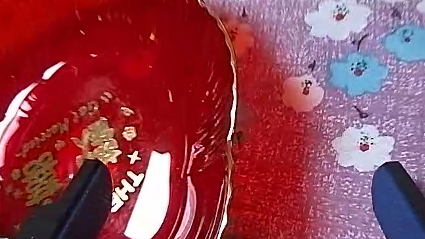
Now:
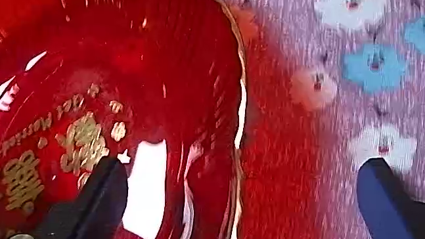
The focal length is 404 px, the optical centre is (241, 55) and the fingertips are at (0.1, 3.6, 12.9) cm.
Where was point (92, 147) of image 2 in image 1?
[106, 148]
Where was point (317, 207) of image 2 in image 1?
[304, 198]
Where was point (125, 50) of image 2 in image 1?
[134, 61]
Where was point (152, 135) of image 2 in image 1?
[160, 136]
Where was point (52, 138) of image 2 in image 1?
[69, 141]
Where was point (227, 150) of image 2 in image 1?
[223, 148]
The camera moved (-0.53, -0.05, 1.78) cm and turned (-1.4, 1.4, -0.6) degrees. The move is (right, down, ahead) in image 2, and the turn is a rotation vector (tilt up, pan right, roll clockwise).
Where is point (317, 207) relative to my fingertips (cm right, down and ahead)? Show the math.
In image 1: (304, 198)
Lens distortion: noticeable, but triangulation still works here
Corrected for the turn = (304, 198) rotated by (1.4, -1.4, 0.6) degrees = (292, 187)
Shift in x = 292 - 317 = -25 px
Pixels from centre = 292 - 241 = 51 px
Depth = (focal length * move right - pixels from centre * move ahead) / shift = (404 * (-0.53) - 51 * 1.78) / (-25) = (-214.12 - 90.78) / (-25) = -304.9 / (-25) = 12.2 cm
Right of the camera ~ 2.5 cm
Down from the camera ~ 4.9 cm
Offset = (right, down, depth) - fingertips = (2.5, 4.9, 12.2) - (0.1, 3.6, 12.9) = (2.4, 1.3, -0.7) cm
Would the fingertips close on that exact spot? maybe
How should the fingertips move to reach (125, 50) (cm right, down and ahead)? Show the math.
In image 1: (134, 61)
Lens distortion: small
Corrected for the turn = (134, 61) rotated by (1.4, -1.4, 0.6) degrees = (123, 50)
Shift in x = 123 - 125 = -2 px, too small to triangulate
Depth ~ 16.7 cm
Right of the camera = (x - centre x) * depth / focal length = (125 - 241) * 16.7 / 404 = -4.8 cm
Down from the camera = (y - centre y) * depth / focal length = (50 - 55) * 16.7 / 404 = -0.2 cm
Offset = (right, down, depth) - fingertips = (-4.8, -0.2, 16.7) - (0.1, 3.6, 12.9) = (-4.9, -3.8, 3.8) cm
Would the fingertips close on that exact spot? no
